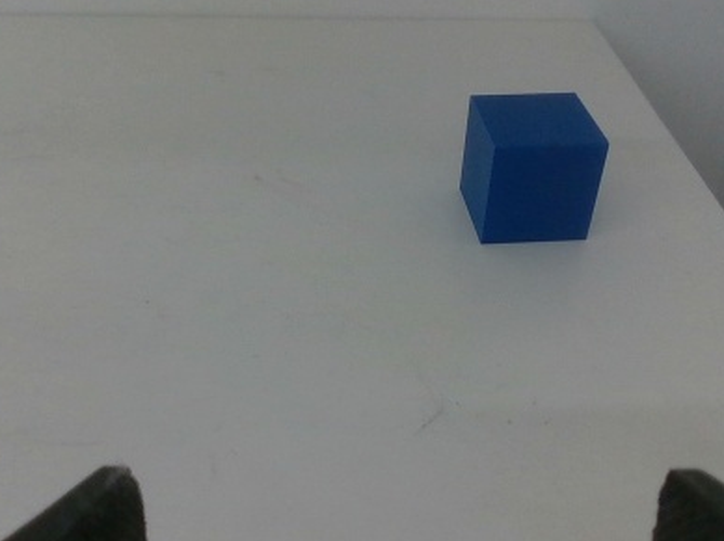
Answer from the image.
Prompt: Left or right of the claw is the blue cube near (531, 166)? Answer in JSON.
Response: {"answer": "right"}

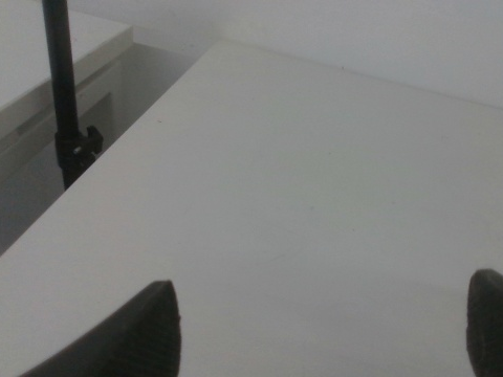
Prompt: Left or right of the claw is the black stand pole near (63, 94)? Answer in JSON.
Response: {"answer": "left"}

